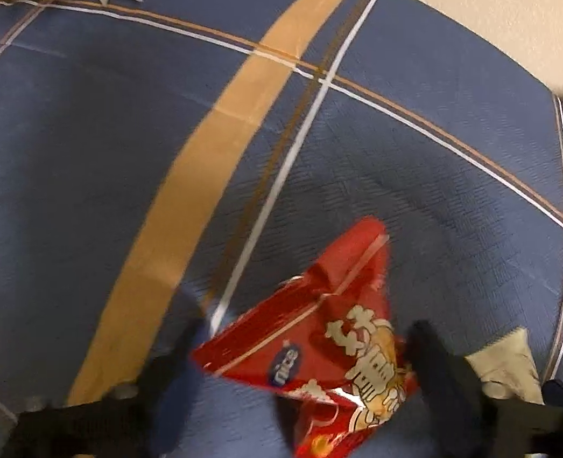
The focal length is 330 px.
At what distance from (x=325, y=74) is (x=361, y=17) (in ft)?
0.24

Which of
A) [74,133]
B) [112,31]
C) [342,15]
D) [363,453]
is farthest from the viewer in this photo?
[342,15]

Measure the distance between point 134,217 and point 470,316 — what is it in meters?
0.16

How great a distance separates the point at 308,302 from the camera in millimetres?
89

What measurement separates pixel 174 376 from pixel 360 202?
10.6 cm

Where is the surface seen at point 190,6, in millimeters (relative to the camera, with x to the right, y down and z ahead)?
(-61, -142, 171)

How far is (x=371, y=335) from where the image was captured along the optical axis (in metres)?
0.09

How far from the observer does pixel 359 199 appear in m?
0.15

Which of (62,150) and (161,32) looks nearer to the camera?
(62,150)

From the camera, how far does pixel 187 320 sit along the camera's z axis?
121 mm

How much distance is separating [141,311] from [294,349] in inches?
2.70

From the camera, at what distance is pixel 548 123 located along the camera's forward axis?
19.5 cm

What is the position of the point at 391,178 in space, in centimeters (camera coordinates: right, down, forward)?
(5.3, -2.5, 15.1)

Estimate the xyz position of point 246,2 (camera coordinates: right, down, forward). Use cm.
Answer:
(-2.5, -14.7, 17.8)

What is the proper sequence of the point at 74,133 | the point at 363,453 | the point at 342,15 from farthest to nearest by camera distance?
1. the point at 342,15
2. the point at 74,133
3. the point at 363,453

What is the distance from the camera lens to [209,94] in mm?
151

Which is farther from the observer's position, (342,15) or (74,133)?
(342,15)

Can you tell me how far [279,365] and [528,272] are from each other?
0.16m

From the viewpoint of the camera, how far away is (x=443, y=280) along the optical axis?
14.0cm

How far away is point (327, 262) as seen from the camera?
95mm

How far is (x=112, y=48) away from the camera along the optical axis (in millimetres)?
154

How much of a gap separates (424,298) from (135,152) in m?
0.15
